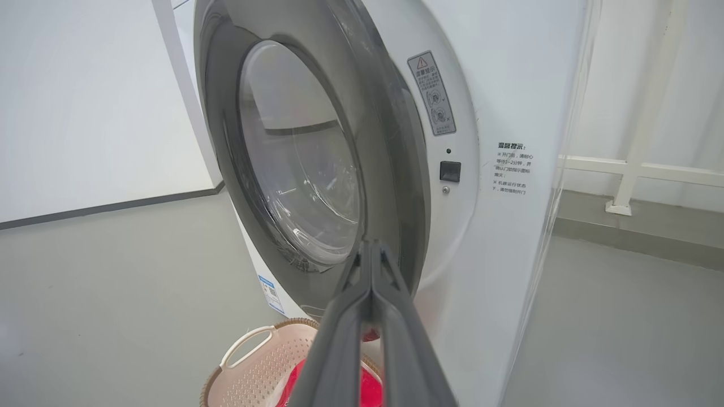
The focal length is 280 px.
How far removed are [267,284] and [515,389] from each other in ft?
1.99

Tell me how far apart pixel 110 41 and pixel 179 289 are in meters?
1.42

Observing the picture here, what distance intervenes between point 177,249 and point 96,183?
1.08m

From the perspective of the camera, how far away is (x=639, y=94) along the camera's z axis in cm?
82.3

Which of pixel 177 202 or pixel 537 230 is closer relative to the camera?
pixel 537 230

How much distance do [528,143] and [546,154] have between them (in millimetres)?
17

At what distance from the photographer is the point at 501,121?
238 millimetres

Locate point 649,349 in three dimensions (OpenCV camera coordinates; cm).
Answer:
(64.0, 27.3, 57.5)

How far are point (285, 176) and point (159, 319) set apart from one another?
692 millimetres

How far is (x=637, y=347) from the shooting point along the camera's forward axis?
1.919 ft

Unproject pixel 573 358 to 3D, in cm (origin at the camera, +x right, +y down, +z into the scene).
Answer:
(46.4, 28.8, 58.4)

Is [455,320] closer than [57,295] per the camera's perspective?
Yes

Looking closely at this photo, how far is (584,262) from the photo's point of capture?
84.9 cm

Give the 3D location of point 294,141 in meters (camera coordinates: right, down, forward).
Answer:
(-0.110, -0.143, 0.462)

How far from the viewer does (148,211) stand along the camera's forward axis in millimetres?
1737

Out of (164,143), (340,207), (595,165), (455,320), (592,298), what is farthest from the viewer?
(164,143)

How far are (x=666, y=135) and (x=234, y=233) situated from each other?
168.3cm

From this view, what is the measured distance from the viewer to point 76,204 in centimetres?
173.6

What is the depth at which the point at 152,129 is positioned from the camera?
1677 mm

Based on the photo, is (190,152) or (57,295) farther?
(190,152)

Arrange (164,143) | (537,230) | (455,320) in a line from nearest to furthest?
1. (537,230)
2. (455,320)
3. (164,143)

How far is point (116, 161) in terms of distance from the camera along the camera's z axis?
171.4cm

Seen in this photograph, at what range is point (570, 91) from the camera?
0.20m
